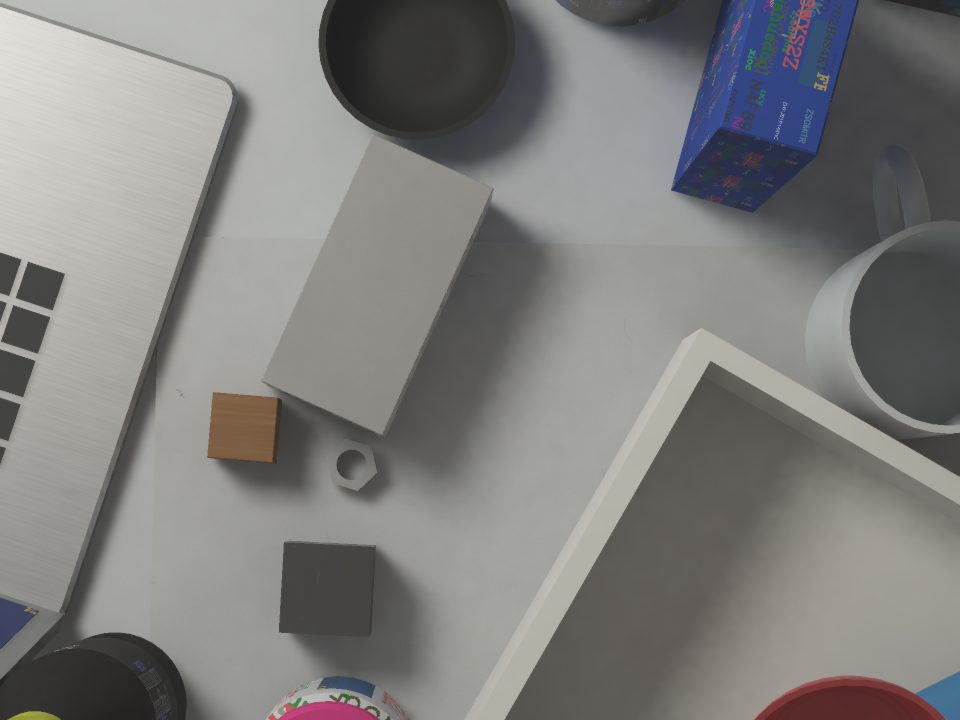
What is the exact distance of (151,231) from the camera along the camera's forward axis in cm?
106.9

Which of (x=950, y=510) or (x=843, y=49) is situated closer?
(x=843, y=49)

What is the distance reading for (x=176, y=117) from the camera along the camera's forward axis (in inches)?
42.19

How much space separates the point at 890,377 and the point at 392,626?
23.3 cm

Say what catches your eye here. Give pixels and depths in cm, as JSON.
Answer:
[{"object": "block", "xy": [378, 286], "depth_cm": 103.2}]

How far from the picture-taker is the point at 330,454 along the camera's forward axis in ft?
3.498

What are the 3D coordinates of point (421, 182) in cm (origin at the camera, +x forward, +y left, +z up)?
(103.4, 2.4, 7.1)

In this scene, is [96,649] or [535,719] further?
[535,719]

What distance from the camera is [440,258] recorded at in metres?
1.033

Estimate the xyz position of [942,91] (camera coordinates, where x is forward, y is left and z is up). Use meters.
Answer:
(1.090, -0.196, 0.114)

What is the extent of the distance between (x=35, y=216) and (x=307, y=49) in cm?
13.4

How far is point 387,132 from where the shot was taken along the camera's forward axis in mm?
1058

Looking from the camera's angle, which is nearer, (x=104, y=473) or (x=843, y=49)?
(x=843, y=49)

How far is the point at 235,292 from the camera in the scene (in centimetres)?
107.9

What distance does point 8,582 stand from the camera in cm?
106.0

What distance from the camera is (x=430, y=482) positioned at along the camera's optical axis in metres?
1.076

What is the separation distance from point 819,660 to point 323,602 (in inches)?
8.25

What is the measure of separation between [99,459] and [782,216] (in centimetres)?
30.3
